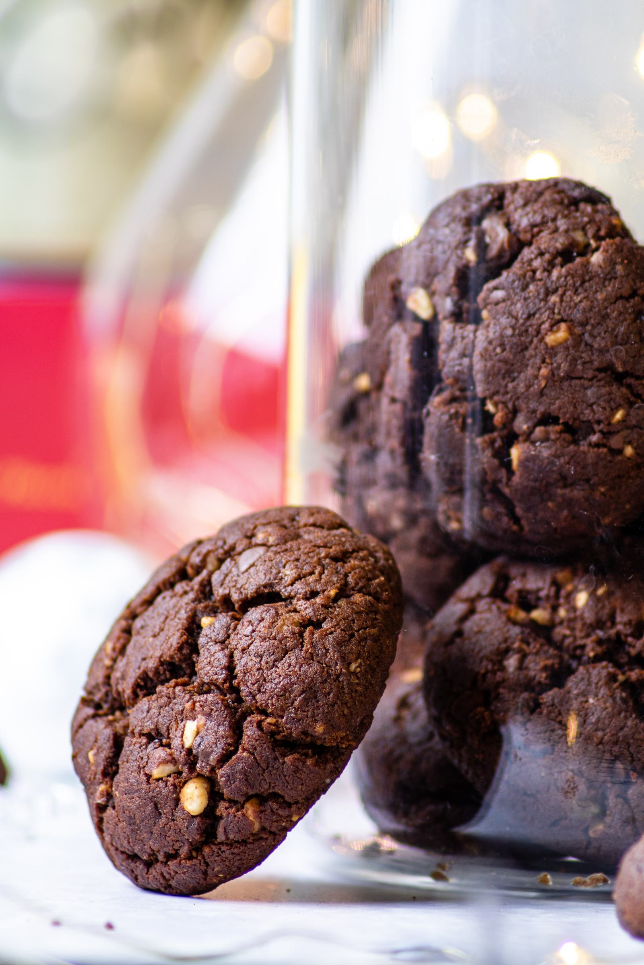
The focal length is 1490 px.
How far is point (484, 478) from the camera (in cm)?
24.0
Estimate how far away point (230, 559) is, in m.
0.242
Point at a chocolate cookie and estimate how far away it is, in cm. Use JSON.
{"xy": [235, 695], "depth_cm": 22.6}
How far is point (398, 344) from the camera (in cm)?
25.1
